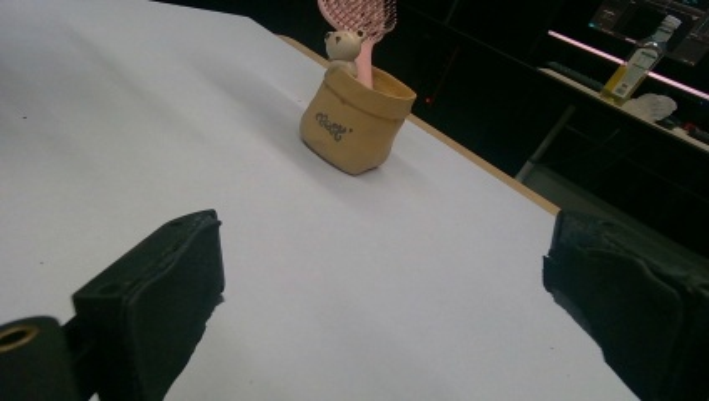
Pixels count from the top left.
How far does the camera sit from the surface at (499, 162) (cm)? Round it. approx. 170 centimeters
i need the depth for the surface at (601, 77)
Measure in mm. approx. 1364 millimeters
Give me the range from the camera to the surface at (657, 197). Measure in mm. approx. 1403 millimeters
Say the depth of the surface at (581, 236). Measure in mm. approx. 74 millimeters
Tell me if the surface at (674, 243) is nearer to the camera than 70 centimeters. no
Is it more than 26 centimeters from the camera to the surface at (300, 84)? yes
